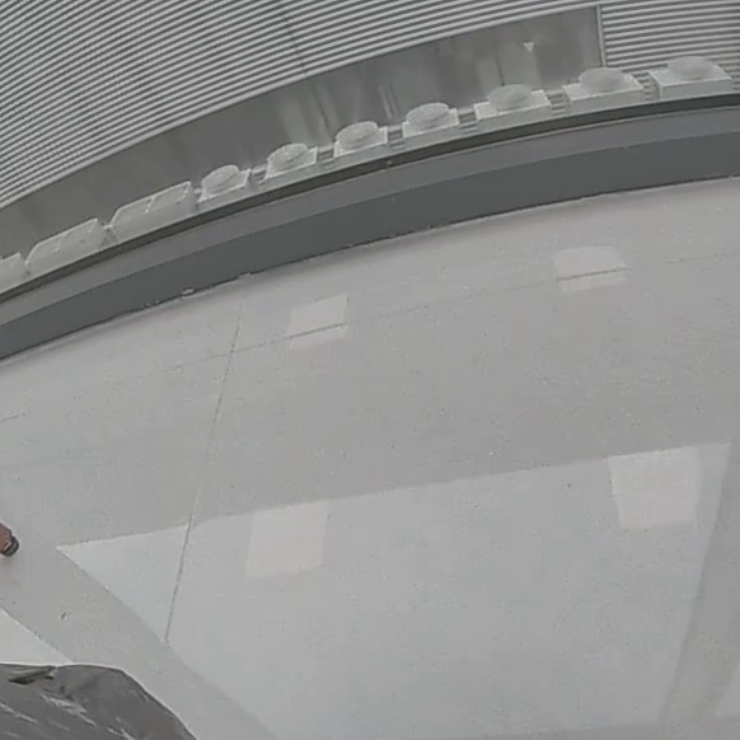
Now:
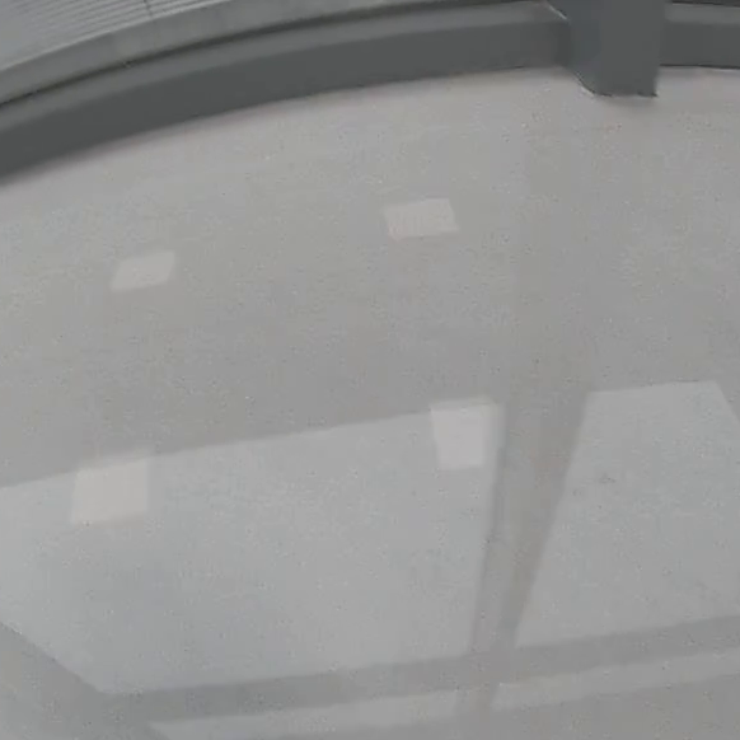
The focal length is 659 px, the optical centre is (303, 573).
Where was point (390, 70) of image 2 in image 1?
[647, 173]
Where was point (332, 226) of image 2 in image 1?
[634, 345]
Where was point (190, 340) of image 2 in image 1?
[522, 458]
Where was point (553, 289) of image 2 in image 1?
out of view
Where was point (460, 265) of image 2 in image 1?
out of view
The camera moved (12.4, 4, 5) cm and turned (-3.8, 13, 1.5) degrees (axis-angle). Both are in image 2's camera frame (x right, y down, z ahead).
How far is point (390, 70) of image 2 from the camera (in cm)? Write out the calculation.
In image 1: (647, 173)
Lens distortion: too large to triangulate
Depth: about 56.2 cm
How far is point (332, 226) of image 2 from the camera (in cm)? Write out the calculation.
In image 1: (634, 345)
Lens distortion: too large to triangulate
Depth: about 46.0 cm
